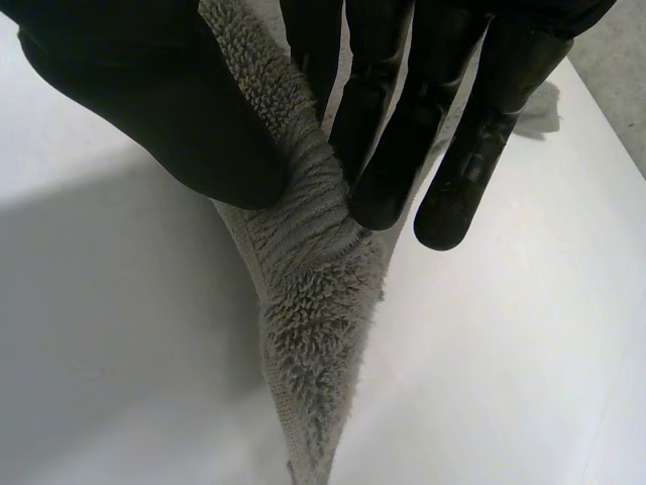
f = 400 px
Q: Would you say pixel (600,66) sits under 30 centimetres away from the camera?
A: Nope
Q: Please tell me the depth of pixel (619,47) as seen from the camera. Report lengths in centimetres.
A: 49.7 centimetres from the camera.
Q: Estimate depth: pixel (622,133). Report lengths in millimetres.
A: Roughly 529 millimetres from the viewpoint.
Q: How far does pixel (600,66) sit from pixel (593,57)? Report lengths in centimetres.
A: 1.5 centimetres
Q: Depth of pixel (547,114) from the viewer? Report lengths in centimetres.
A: It's roughly 45.9 centimetres from the lens.
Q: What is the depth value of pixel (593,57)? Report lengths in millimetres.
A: 518 millimetres from the camera.
